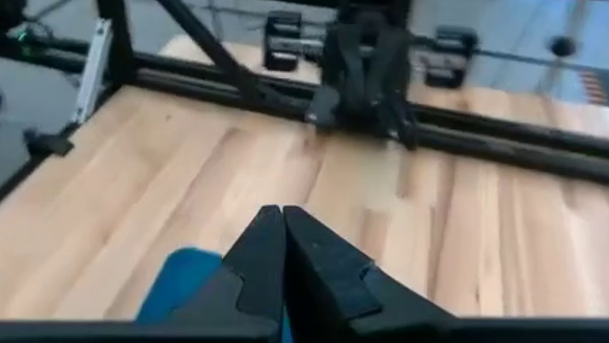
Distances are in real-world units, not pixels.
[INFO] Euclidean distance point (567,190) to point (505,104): 17.3 centimeters
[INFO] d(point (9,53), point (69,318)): 54.8 centimeters
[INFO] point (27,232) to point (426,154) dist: 49.2 centimeters
